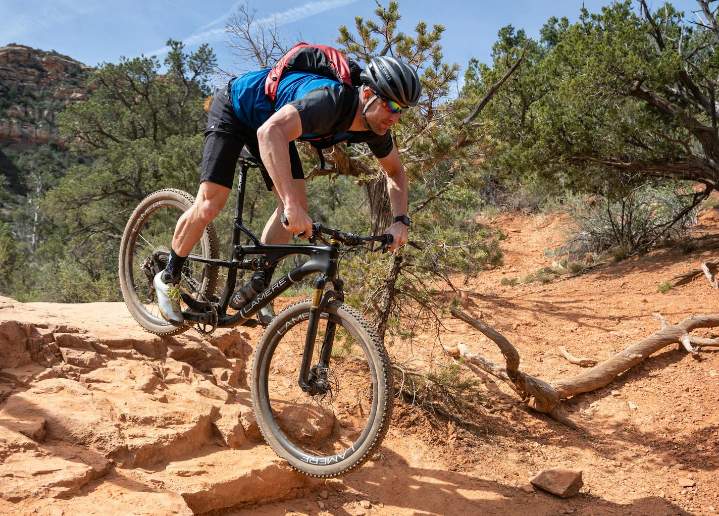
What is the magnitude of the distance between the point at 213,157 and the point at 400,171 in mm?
1109

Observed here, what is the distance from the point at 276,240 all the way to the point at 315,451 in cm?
129

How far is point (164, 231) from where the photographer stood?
4.95 meters

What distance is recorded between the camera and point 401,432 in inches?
152

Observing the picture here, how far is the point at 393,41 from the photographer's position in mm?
5738

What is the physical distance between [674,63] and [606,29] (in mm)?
1519

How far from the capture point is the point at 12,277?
1994 cm

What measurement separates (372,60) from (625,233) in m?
9.84

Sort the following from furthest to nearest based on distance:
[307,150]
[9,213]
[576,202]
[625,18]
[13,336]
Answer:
1. [9,213]
2. [576,202]
3. [625,18]
4. [307,150]
5. [13,336]

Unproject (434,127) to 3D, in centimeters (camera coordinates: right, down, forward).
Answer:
(76, -131, 532)

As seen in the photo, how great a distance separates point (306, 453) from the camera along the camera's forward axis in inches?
110

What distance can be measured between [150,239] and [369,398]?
6.98 feet

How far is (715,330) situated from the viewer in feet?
18.0

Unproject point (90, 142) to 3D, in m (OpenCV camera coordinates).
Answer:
(-9.71, -4.16, 19.11)

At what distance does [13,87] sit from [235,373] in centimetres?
6465

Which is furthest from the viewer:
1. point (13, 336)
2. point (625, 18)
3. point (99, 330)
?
point (625, 18)

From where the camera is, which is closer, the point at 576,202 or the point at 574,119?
the point at 574,119

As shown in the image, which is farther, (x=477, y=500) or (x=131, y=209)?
(x=131, y=209)

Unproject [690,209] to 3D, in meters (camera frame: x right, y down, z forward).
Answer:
(6.05, -0.89, 9.67)

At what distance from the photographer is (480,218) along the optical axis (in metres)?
17.0

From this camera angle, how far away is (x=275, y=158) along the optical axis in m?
2.43

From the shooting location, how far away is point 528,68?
10766 mm

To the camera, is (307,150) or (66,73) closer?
(307,150)
